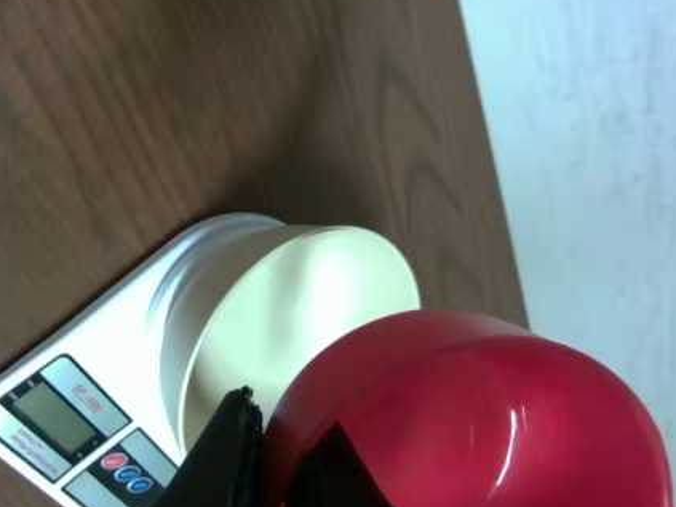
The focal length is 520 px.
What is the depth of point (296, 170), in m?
0.371
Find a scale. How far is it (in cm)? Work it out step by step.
Pixel: (79, 415)
Opposite edges: (25, 477), (354, 228)
Span in the image = √((354 - 25)² + (477 - 228)²) = 413 px
Physical span ≈ 23.2 cm
Distance = focal length · physical span / span in the image = 520 · 23.2 / 413 = 29.2 cm
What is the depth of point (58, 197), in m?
0.278
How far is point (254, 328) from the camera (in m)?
0.333
